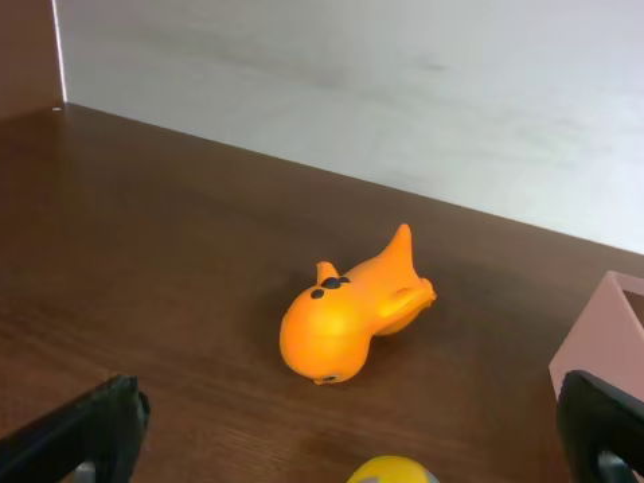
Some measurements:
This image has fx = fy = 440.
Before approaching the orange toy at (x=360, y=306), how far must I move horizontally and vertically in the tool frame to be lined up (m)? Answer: right 0.004, down 0.098
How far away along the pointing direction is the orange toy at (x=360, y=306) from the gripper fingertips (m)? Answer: 0.178
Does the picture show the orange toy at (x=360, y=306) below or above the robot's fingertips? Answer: above
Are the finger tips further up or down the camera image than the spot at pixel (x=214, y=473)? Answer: up
